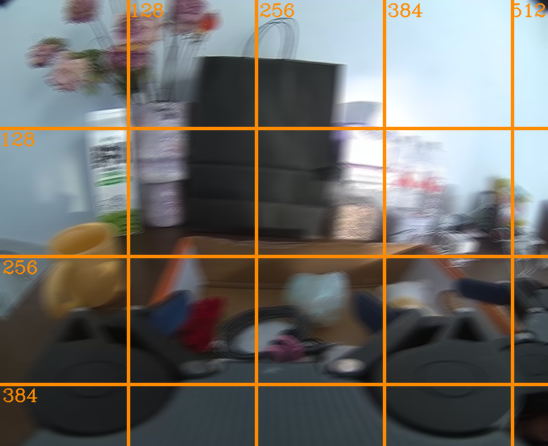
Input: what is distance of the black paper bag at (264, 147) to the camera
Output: 43.3 centimeters
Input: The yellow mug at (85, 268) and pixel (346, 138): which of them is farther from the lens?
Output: pixel (346, 138)
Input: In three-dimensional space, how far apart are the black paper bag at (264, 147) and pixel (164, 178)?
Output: 18.7 centimeters
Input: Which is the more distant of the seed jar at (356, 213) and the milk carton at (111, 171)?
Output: the seed jar
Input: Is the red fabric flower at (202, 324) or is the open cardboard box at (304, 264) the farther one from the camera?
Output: the open cardboard box
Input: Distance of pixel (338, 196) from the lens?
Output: 46.3 centimeters
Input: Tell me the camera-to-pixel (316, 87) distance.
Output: 38.7 centimeters
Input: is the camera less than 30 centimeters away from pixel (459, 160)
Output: no
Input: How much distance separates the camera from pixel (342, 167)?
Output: 41.1 centimeters
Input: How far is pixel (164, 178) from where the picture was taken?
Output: 43.0 centimeters
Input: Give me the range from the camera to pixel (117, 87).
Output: 34.4 centimeters
